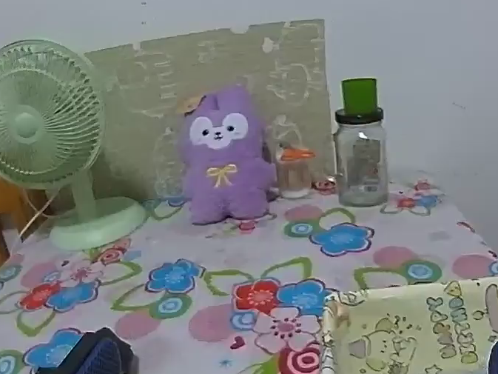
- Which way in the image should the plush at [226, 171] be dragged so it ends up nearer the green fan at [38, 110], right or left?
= left
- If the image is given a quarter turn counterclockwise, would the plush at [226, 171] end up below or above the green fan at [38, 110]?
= above
